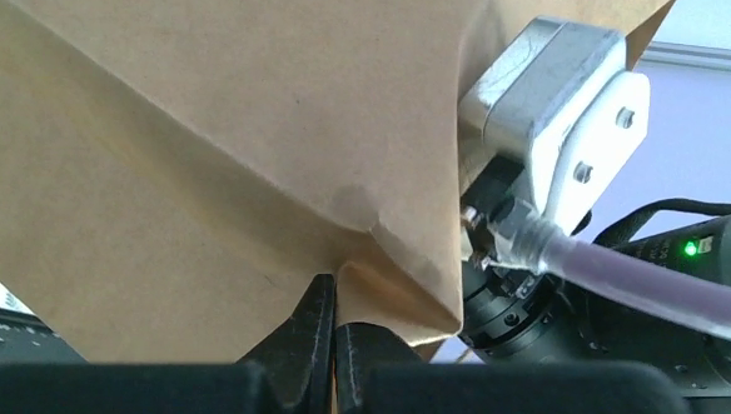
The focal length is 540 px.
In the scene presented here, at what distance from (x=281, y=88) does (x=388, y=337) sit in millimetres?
79

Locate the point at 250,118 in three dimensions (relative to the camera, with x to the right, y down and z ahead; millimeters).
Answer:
(-31, -24, 143)

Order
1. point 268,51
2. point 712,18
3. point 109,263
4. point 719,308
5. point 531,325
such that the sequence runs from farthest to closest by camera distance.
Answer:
point 712,18 → point 531,325 → point 109,263 → point 268,51 → point 719,308

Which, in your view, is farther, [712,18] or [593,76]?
[712,18]

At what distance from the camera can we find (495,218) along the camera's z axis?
0.127 meters

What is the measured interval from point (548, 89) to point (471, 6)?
0.046m

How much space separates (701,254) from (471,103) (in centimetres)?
9.1

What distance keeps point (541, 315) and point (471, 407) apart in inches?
7.53

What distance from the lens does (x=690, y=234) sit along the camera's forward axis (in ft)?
0.566

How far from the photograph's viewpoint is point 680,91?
3.083 ft

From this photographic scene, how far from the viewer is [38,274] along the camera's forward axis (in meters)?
0.182

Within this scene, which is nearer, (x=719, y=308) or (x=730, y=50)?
(x=719, y=308)

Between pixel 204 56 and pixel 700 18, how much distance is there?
95.0cm

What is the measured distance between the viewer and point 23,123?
189 millimetres

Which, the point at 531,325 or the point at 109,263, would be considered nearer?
the point at 109,263

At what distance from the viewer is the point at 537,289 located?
0.212m

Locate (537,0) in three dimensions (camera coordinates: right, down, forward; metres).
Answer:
(0.052, -0.062, 0.164)

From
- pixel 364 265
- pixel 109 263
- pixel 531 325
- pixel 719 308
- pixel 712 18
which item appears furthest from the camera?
pixel 712 18

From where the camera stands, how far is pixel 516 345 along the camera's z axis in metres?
0.213

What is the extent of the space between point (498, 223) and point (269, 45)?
0.082 metres

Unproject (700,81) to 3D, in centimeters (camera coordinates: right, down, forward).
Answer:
(57.0, -21.3, 93.4)

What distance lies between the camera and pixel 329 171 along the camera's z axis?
0.427 feet

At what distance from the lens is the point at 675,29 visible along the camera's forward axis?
2.978 ft
